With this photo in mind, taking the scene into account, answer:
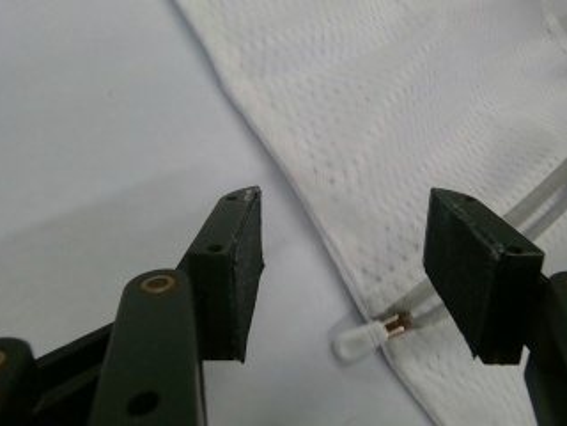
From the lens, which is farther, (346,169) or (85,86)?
(346,169)

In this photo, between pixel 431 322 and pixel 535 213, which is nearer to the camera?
pixel 431 322

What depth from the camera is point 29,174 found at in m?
0.131

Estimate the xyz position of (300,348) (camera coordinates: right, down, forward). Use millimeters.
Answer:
(6, 51, 144)

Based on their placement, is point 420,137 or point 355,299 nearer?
point 355,299

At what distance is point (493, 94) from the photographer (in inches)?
9.11

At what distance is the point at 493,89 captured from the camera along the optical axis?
23.3 cm

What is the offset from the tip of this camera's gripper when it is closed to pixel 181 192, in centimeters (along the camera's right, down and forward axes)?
(-5.4, -1.0, 3.5)

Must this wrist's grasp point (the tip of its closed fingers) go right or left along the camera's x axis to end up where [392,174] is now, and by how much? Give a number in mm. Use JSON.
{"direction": "right", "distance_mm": 35}

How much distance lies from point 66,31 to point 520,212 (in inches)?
9.07

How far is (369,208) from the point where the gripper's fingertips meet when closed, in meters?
0.061

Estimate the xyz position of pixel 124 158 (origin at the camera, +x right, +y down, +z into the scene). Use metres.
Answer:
(-0.057, -0.020, 0.142)

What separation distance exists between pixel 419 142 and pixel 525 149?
3.25 inches

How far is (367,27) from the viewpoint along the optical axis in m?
0.212

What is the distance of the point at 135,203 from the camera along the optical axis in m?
0.140

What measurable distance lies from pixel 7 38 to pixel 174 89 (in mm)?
59

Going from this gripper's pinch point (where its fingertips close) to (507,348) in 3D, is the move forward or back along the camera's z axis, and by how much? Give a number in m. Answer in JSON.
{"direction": "back", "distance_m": 0.035}

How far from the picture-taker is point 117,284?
0.428 feet

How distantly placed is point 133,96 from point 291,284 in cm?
9.4

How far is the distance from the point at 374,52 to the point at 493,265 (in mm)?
167

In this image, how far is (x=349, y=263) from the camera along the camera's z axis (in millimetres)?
157

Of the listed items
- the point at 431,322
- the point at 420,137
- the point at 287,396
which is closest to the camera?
the point at 287,396

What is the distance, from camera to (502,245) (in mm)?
72

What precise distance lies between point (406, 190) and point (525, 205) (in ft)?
0.272

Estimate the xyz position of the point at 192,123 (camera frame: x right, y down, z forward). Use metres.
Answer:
(-0.036, -0.036, 0.155)

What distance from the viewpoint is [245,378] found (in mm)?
134

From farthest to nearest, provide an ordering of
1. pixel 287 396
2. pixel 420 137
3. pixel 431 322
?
1. pixel 420 137
2. pixel 431 322
3. pixel 287 396
